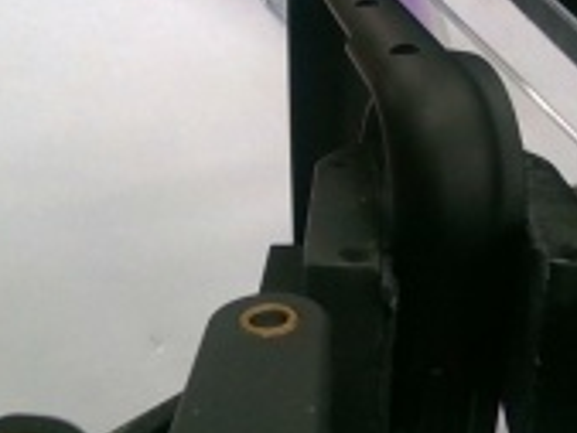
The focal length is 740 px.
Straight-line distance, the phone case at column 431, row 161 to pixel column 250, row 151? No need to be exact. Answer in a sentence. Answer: The real-world distance between the phone case at column 431, row 161 and pixel column 250, row 151 is approximately 10 inches.
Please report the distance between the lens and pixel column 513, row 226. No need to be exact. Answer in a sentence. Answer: The image puts pixel column 513, row 226 at a depth of 3 inches.
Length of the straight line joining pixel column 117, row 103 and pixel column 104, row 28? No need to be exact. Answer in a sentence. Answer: As the crow flies, pixel column 117, row 103 to pixel column 104, row 28 is 2 inches.
